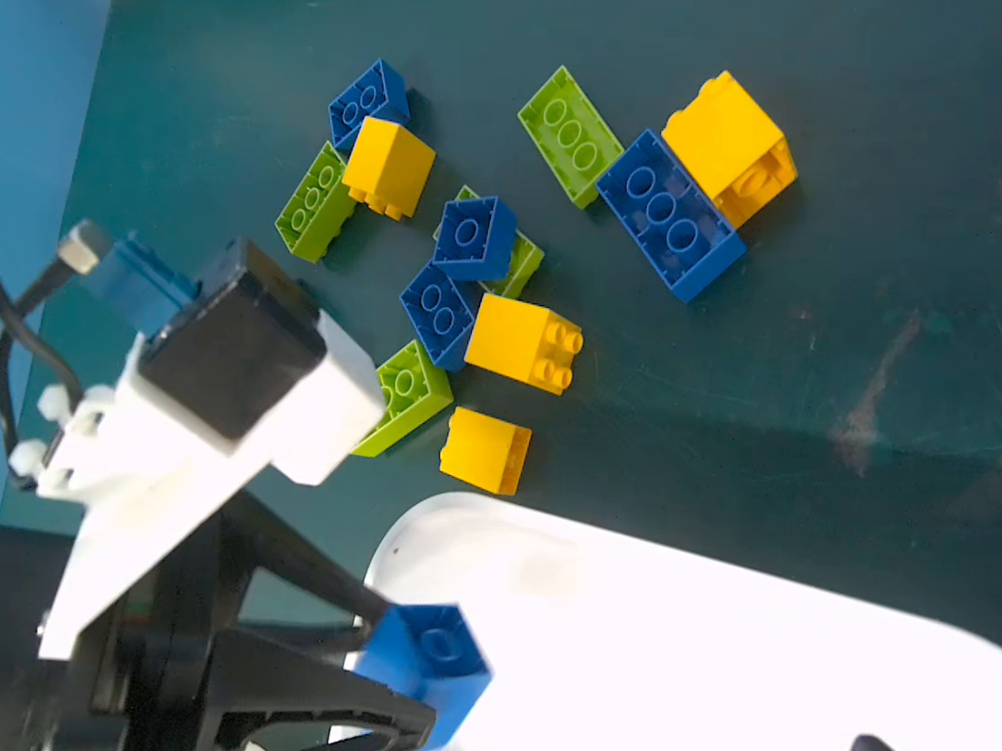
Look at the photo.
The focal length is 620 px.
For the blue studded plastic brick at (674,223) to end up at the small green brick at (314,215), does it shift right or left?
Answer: left
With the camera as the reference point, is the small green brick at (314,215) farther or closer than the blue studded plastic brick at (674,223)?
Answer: farther
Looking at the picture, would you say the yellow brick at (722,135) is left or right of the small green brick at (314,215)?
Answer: right
